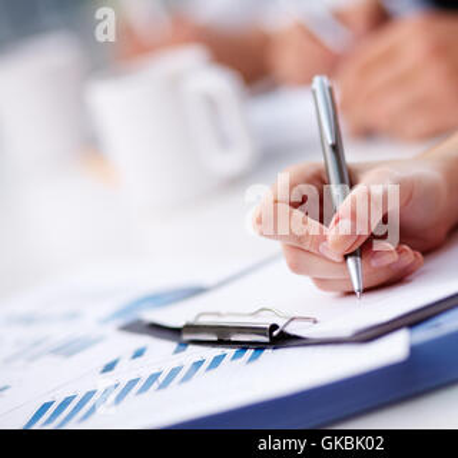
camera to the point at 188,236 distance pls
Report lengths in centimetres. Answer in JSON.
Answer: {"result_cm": 100.4}
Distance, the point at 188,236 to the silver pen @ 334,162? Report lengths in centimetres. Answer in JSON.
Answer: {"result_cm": 35.1}
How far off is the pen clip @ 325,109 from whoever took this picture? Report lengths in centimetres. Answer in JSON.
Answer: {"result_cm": 67.6}
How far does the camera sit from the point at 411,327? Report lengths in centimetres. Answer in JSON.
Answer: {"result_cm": 59.3}
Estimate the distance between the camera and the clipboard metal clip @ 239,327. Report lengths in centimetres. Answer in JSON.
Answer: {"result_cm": 63.0}
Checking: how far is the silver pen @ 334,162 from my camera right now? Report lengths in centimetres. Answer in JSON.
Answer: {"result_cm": 67.7}
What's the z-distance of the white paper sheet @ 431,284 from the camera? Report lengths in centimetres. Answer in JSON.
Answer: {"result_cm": 63.5}
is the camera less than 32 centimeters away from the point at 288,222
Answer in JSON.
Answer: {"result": false}
